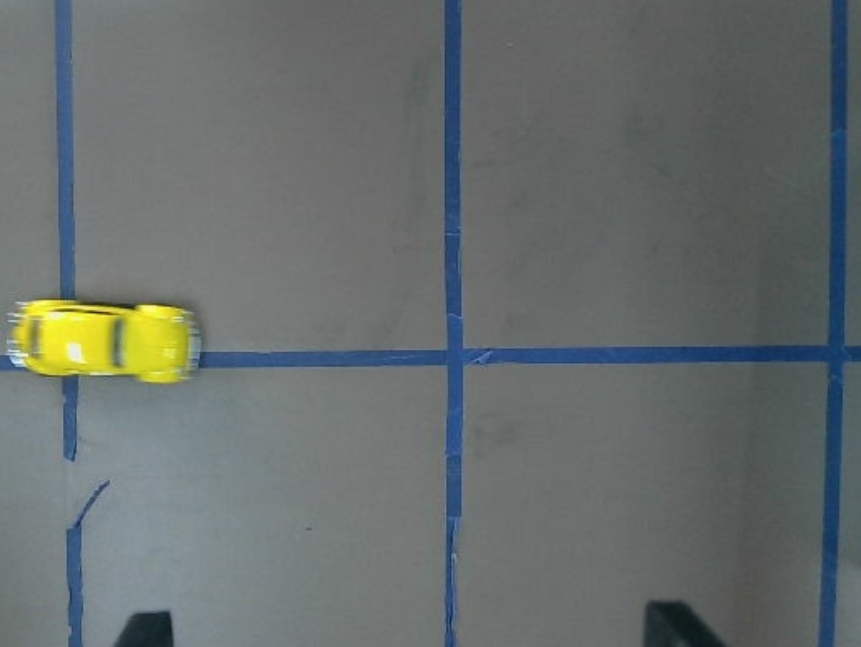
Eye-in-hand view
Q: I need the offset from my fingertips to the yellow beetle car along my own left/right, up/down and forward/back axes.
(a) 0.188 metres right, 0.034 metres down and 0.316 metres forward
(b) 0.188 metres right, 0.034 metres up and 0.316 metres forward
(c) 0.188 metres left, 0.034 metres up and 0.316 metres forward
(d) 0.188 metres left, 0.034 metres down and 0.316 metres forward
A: (c)
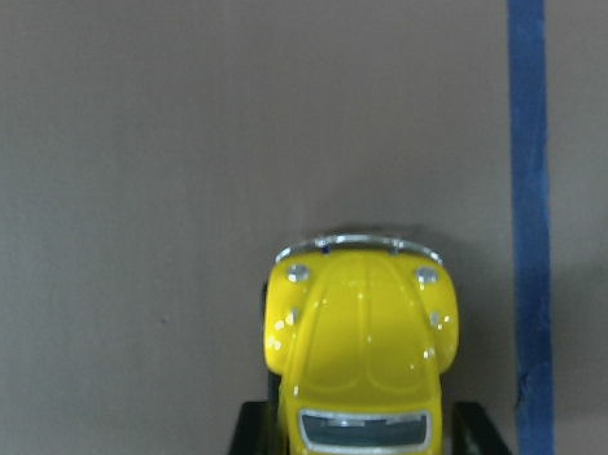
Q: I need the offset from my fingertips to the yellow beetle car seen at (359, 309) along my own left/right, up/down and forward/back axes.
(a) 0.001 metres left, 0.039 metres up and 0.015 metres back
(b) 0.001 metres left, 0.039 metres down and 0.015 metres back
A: (a)
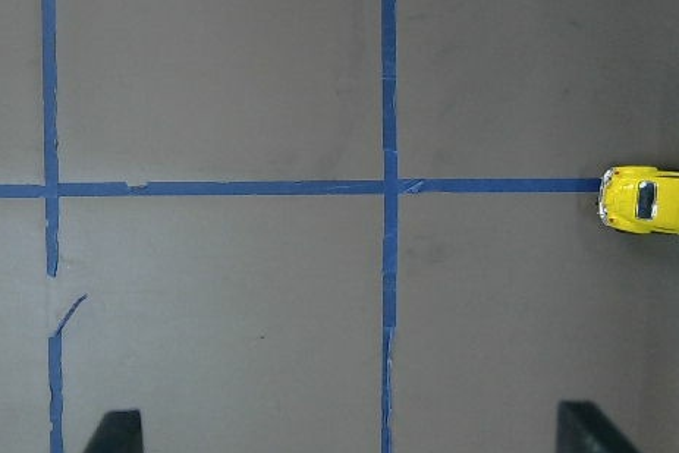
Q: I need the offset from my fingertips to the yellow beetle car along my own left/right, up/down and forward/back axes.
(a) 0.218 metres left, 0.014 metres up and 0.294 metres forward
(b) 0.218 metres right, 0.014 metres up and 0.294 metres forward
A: (b)
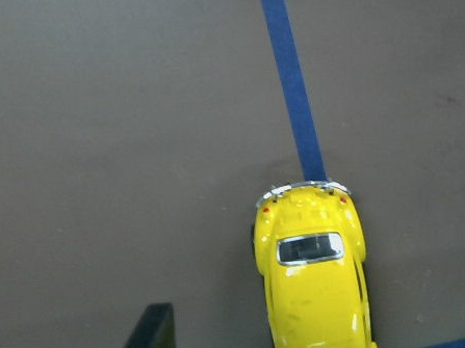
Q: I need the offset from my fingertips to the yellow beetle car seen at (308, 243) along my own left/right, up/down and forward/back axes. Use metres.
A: 0.002 metres left, 0.014 metres up and 0.031 metres forward
